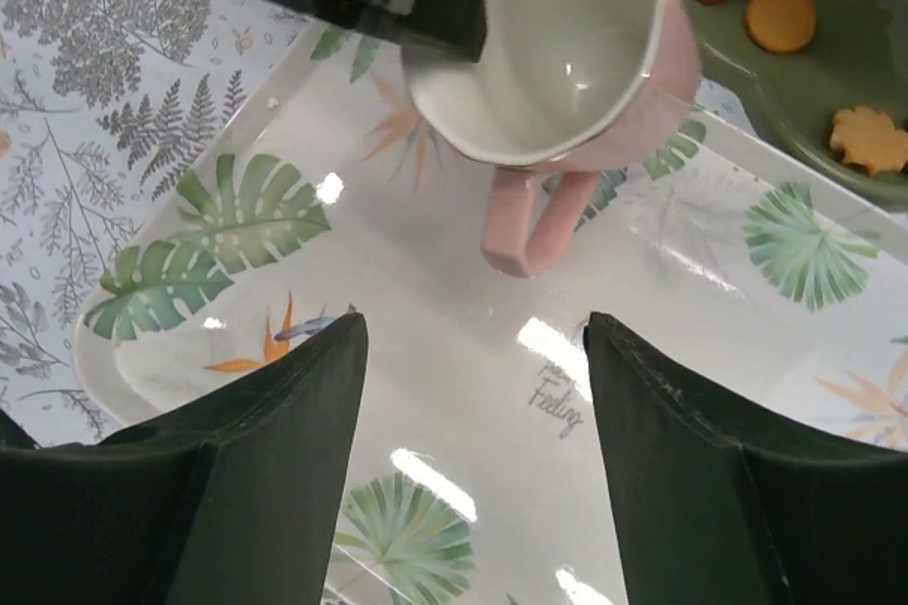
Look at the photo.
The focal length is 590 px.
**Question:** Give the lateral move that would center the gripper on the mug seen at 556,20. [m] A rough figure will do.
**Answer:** Looks like 0.03 m right.

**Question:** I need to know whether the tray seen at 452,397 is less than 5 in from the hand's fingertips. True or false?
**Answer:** False.

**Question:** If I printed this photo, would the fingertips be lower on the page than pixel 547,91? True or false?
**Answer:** True.

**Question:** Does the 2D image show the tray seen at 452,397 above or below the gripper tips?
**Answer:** In the 2D image, the tray seen at 452,397 is below the gripper tips.

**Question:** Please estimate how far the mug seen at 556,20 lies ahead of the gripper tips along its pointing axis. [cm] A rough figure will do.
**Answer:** Approx. 11 cm.

